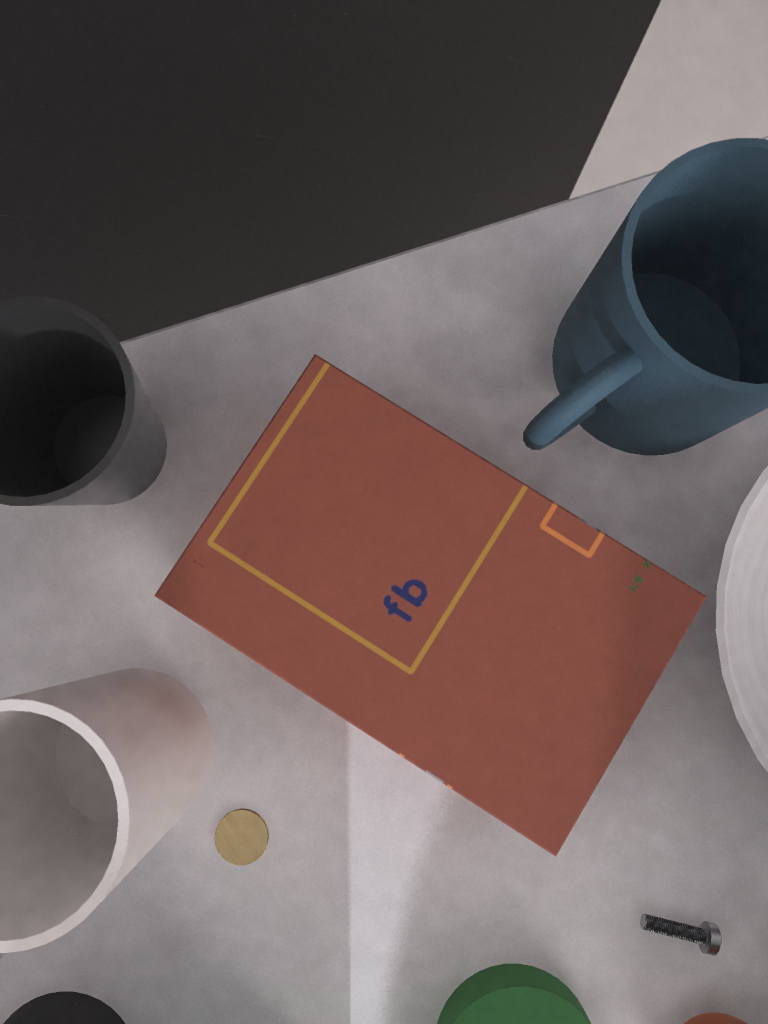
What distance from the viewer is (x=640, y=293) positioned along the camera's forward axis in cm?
33.9

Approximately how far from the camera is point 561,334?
32.5 cm

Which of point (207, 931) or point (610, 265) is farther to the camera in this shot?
point (207, 931)

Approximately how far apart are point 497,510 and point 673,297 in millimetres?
145

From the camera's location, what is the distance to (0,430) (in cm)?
29.4

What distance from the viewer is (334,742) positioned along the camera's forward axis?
1.049 ft

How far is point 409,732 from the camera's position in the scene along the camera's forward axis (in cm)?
25.8

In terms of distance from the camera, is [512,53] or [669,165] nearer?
[669,165]

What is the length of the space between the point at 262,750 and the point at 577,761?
130mm

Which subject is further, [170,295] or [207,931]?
[170,295]

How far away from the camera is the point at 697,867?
1.032ft

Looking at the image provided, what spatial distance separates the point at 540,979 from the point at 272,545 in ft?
0.644

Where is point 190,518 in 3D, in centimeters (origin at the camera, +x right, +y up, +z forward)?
(-8.1, -0.3, 33.0)

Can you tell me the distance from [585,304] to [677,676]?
0.156m

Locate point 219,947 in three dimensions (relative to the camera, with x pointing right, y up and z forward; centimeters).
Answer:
(-6.5, -17.2, 31.0)

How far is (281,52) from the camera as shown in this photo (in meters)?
0.488

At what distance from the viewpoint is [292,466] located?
0.882 feet
